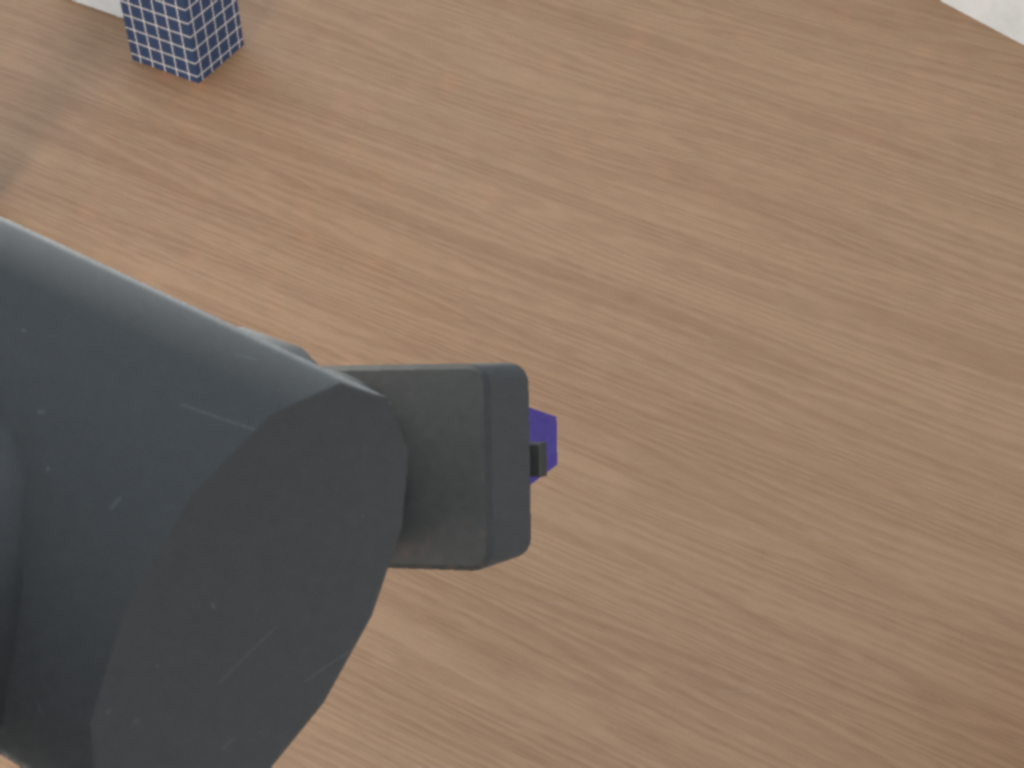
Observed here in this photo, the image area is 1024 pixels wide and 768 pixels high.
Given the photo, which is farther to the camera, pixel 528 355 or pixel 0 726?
pixel 528 355

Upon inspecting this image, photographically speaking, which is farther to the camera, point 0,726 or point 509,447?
point 509,447

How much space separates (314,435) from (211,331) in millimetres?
31

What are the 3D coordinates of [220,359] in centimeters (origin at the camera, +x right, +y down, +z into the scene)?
(-5.6, -0.5, 31.2)

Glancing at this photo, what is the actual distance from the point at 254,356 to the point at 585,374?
1705 mm

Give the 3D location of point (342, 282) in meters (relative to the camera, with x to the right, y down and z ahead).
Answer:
(-0.225, -0.135, 2.136)

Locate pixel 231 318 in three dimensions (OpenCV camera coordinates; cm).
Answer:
(-36.4, -8.5, 209.1)

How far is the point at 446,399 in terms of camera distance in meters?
0.443

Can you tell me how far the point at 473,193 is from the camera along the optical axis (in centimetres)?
226.0

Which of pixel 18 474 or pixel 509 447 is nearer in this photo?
pixel 18 474

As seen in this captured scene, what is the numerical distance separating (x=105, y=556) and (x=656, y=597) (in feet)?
5.014

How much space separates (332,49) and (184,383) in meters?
2.272

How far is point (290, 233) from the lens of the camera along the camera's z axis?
2.205m

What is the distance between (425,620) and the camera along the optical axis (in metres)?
1.762

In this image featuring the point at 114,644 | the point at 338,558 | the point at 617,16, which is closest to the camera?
the point at 114,644

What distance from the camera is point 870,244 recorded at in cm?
217.9

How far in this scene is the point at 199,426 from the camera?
295mm

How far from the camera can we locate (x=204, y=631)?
307 millimetres

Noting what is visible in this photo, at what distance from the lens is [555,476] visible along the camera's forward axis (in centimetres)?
190.2

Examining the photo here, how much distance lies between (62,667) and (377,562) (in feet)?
0.305

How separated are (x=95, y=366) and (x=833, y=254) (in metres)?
1.937

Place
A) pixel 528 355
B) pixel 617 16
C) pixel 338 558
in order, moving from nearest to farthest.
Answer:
pixel 338 558 < pixel 528 355 < pixel 617 16

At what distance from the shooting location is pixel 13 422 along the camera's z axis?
298 millimetres
